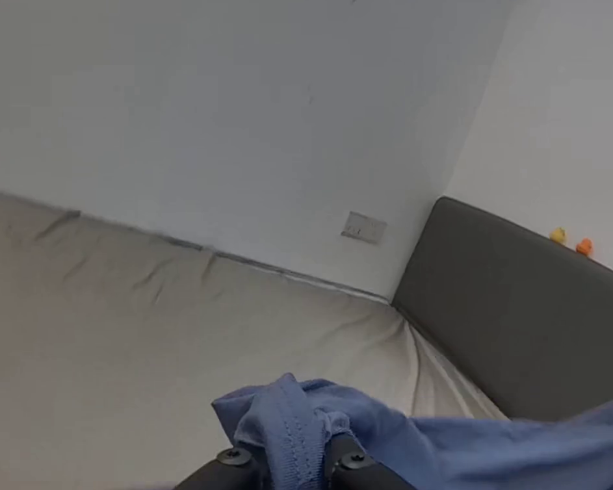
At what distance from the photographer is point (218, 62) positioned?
110.5 cm

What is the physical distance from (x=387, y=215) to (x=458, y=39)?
80.1 centimetres

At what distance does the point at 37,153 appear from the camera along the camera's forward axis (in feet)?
3.335

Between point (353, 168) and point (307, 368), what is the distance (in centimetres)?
81.0

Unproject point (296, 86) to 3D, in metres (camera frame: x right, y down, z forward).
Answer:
(-0.032, -0.548, 1.203)

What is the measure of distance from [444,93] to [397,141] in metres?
0.292

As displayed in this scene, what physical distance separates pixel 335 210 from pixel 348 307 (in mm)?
373

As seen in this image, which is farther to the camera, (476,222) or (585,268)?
(476,222)

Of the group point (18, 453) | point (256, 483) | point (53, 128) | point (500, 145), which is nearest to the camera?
point (256, 483)

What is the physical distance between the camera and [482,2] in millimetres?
1253

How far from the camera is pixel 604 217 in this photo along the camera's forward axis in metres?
0.817

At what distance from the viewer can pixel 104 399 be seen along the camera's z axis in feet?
1.591

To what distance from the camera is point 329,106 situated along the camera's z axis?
1257mm

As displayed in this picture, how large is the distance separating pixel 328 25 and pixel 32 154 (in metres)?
1.105

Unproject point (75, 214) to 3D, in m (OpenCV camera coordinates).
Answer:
(-0.786, -0.116, 1.102)

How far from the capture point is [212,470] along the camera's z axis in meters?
0.079

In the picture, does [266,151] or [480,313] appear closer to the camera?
[480,313]

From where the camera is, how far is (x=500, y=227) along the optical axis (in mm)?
1092

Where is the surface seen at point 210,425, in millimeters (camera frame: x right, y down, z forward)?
(-155, 288, 531)

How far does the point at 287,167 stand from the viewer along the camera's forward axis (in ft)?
4.241

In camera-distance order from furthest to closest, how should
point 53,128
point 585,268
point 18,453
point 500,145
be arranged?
point 500,145
point 53,128
point 585,268
point 18,453

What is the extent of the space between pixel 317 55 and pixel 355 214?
0.612 m
